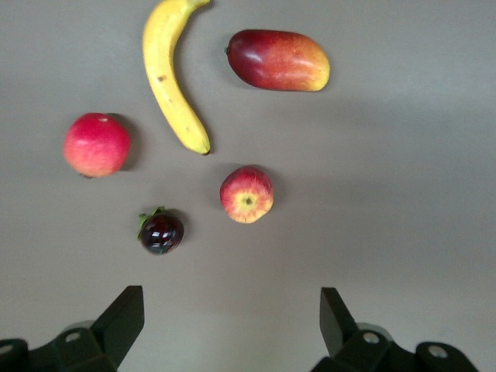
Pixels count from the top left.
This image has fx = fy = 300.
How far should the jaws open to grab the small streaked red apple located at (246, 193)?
7.1 cm
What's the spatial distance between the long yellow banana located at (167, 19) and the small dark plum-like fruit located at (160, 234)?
26.7 cm
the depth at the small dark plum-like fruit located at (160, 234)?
41.2 cm
